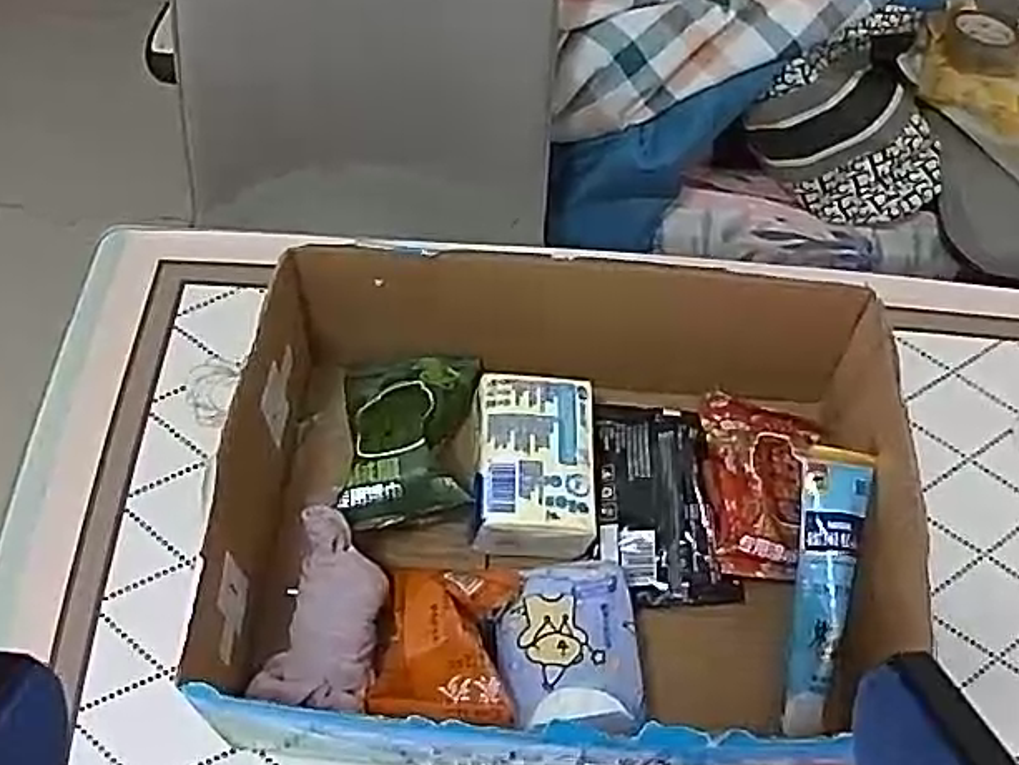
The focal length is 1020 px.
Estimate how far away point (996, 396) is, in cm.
61.8
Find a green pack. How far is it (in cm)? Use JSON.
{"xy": [399, 423], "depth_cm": 54.9}
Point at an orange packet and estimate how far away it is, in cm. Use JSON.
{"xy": [441, 647], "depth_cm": 47.8}
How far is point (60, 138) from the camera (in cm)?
178.0
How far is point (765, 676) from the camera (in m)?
0.51
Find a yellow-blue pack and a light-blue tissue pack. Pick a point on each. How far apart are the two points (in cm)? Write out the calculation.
Yellow-blue pack: pixel (536, 464), depth ≈ 53.9 cm
Light-blue tissue pack: pixel (577, 647), depth ≈ 49.8 cm
Difference across the image ≈ 9.1 cm
Depth difference = 53.9 − 49.8 = 4.1 cm
Straight-line distance = √(difference across the image² + depth difference²) = √(9.1² + 4.1²) = 10.0 cm
